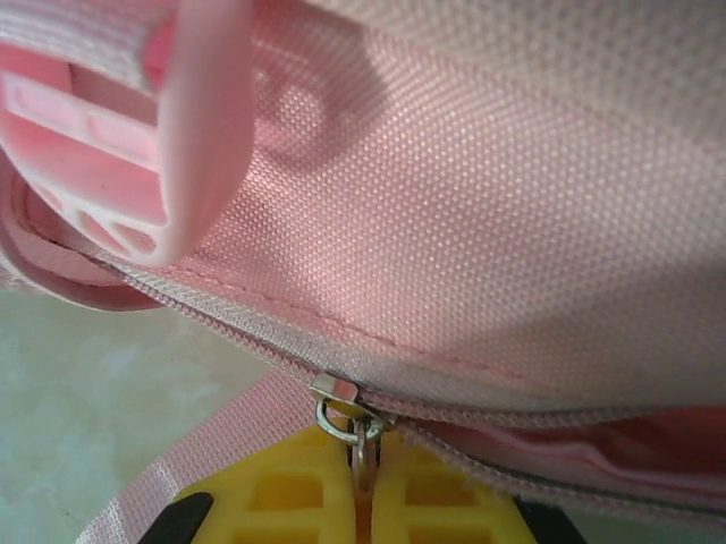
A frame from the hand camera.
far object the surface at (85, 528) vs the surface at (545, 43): The surface at (85, 528).
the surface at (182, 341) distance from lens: 12.8 centimeters.
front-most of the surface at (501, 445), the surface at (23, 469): The surface at (501, 445).
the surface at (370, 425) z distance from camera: 7.2 centimeters.
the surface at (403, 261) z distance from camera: 6.3 centimeters.
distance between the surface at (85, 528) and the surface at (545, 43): 14.2 centimeters.
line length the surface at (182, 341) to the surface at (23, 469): 5.7 centimeters.
